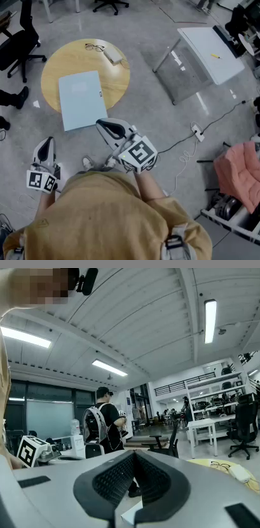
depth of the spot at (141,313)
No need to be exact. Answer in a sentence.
I'd say 1.5 m.
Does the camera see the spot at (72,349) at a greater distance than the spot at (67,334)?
Yes.
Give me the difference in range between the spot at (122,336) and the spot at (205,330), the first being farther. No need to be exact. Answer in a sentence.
I'd say 0.7 m.
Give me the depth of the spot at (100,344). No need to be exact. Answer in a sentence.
I'd say 2.1 m.
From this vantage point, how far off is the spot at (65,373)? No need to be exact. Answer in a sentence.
The depth is 3.0 m.
